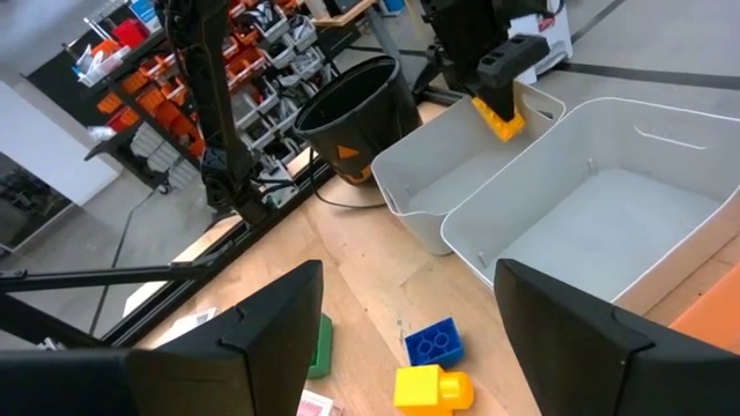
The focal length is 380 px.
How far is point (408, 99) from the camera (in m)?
0.51
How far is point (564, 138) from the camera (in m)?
0.34
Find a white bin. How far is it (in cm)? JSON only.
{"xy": [607, 208], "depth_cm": 34.1}
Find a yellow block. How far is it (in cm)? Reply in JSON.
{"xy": [507, 128], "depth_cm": 43.0}
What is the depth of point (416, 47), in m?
3.17
